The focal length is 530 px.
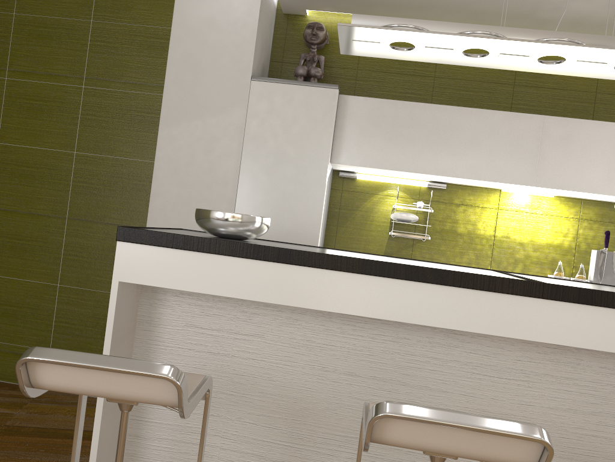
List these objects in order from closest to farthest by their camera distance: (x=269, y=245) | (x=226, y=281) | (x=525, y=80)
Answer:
(x=226, y=281)
(x=269, y=245)
(x=525, y=80)

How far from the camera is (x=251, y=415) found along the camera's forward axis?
6.75 ft

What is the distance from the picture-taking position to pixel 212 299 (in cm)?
208

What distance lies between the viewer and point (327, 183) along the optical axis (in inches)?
127

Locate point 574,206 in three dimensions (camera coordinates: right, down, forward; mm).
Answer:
(1746, -159, 3484)

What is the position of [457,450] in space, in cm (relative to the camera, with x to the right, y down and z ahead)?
(34, 50, 121)

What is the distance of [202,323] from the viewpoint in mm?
2081

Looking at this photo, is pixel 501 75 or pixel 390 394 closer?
pixel 390 394

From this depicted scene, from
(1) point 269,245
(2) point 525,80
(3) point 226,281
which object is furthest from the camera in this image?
(2) point 525,80

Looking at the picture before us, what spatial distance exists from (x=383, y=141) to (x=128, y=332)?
1.94 m

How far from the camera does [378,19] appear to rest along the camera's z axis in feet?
6.89

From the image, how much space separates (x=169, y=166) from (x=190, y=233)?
1.24m

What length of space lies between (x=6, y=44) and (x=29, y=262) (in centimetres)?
139

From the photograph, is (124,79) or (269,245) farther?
(124,79)

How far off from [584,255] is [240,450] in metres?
2.59

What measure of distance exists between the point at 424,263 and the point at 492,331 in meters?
0.52

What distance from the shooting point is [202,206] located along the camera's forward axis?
10.7 feet

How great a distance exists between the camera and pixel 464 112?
3233 millimetres

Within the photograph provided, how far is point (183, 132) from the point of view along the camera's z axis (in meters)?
3.27

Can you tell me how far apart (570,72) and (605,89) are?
5.13 ft

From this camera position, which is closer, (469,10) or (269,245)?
(269,245)

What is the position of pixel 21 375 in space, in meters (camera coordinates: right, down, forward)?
(-0.68, 0.34, 1.26)

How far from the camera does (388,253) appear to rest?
11.8 ft
